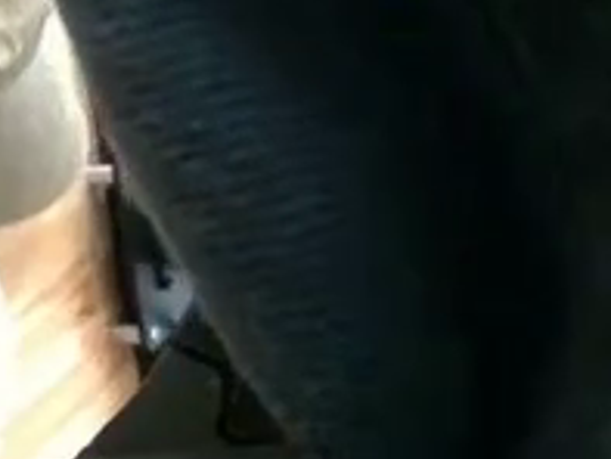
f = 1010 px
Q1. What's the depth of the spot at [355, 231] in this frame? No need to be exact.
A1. roughly 7 centimetres

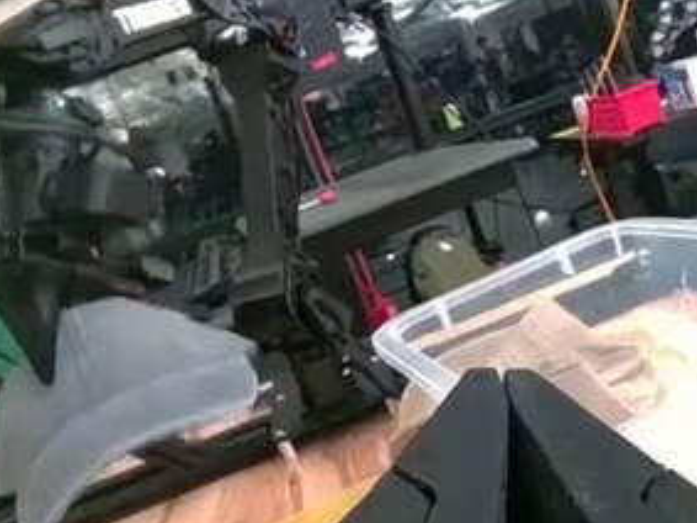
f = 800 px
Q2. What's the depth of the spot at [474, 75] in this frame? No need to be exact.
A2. roughly 343 centimetres

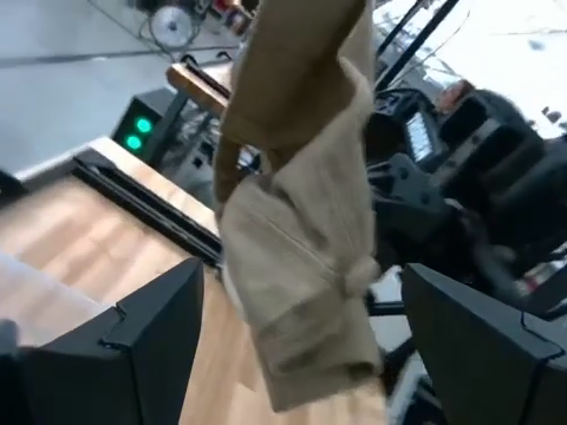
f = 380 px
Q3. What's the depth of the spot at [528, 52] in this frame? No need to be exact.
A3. roughly 362 centimetres

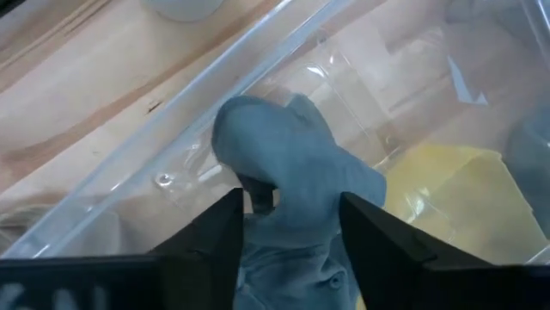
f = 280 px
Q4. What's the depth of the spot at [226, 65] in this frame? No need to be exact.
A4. roughly 23 centimetres

